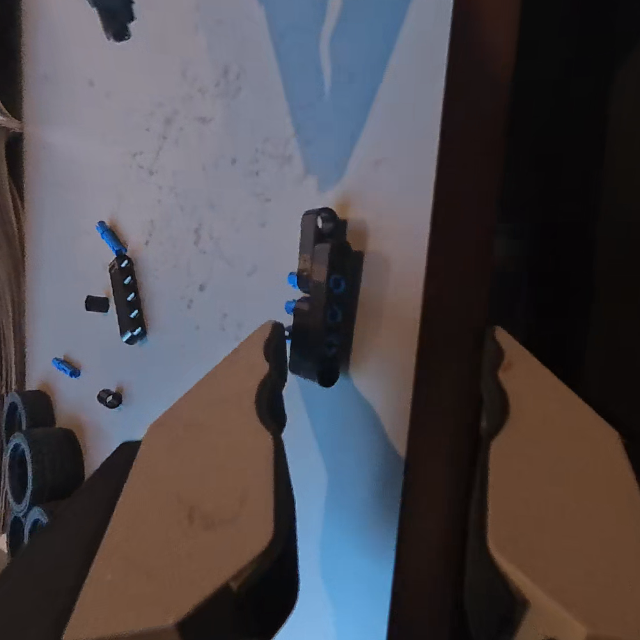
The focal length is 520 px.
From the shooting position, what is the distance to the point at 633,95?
0.567 feet

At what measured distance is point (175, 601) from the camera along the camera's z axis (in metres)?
0.065

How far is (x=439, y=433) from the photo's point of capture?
0.418ft

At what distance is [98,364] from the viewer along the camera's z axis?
261 millimetres

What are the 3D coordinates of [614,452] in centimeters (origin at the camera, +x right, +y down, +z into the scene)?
(5.1, 2.3, 8.1)

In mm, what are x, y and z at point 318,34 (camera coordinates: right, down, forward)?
(2, -80, 162)

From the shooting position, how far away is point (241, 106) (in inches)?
7.40

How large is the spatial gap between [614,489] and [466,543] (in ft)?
0.213

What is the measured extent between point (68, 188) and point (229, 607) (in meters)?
0.281

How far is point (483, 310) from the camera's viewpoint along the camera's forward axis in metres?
0.133

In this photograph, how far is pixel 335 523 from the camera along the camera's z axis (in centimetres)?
14.0

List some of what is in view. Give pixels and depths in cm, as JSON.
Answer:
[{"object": "white table", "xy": [183, 136], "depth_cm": 21.6}]

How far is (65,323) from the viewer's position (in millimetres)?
293
